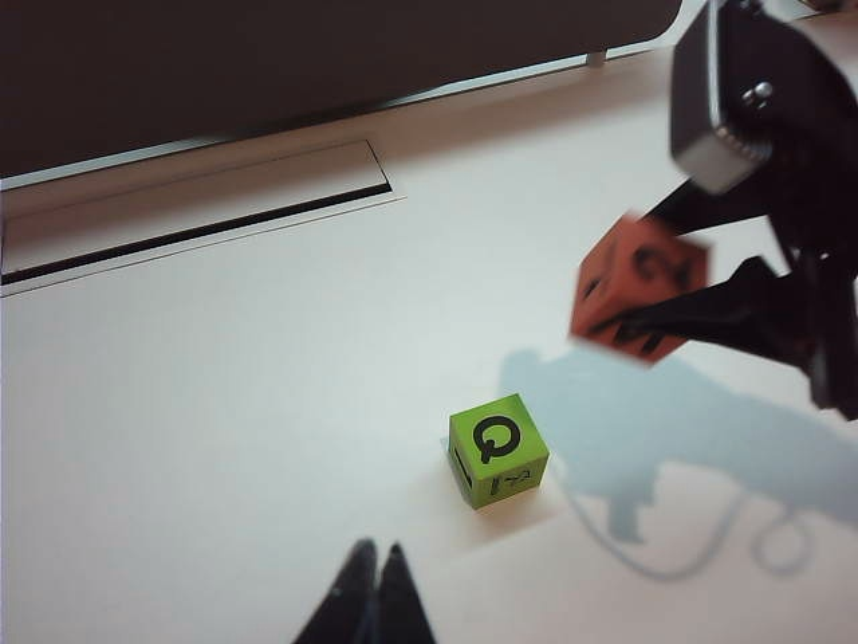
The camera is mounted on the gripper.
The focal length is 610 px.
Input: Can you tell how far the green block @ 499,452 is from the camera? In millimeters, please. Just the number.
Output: 401
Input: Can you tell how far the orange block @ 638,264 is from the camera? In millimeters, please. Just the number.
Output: 299
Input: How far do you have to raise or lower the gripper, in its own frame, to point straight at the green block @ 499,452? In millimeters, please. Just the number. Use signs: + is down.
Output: 190
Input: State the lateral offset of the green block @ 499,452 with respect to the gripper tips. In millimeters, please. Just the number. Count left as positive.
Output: -46
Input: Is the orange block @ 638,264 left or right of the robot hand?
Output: right
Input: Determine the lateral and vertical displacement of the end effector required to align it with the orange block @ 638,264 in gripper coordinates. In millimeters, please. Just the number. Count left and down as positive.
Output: -105, 41
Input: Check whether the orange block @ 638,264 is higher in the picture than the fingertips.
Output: yes
